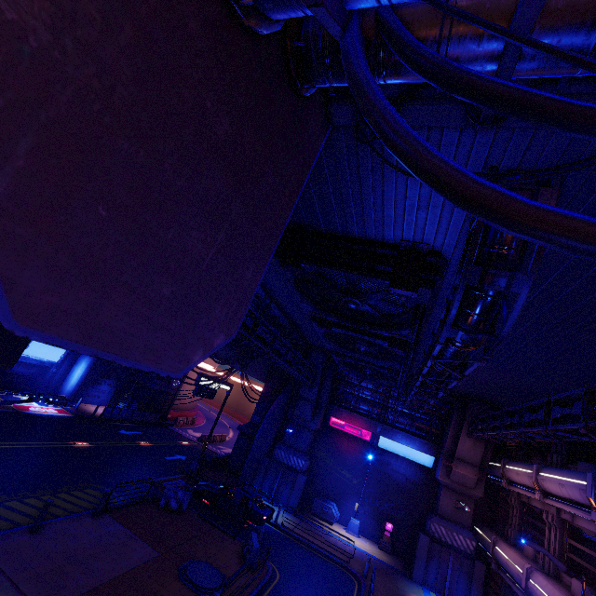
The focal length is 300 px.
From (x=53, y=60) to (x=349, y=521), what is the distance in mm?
30445

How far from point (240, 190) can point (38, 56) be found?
2021 mm

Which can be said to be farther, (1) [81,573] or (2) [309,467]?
(2) [309,467]

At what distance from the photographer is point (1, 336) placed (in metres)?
5.42

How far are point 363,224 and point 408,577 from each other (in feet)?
80.9

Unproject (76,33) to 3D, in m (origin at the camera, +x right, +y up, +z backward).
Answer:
(-1.32, 1.58, -1.78)

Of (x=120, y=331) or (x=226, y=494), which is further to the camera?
(x=226, y=494)

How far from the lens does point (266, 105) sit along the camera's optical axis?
3604 millimetres

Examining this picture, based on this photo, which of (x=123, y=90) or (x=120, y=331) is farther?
(x=120, y=331)

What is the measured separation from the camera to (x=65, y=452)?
61.9 ft

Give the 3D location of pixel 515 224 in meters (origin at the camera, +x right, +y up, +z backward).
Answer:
(1.18, 0.40, -1.61)

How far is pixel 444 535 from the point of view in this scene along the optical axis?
2086 centimetres

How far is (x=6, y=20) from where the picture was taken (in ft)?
4.95

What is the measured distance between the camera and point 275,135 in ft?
12.8

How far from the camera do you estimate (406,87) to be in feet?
14.1

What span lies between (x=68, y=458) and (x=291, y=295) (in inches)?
670

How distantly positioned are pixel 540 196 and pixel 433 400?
11367 mm

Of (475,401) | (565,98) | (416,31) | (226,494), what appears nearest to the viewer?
(565,98)

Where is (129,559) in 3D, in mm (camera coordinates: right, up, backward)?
(-6562, -10197, -11633)

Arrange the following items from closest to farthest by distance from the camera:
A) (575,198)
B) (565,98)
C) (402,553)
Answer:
(565,98) → (575,198) → (402,553)

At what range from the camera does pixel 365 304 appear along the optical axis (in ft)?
36.0

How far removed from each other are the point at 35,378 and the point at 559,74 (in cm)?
3883

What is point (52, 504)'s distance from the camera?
43.9 feet
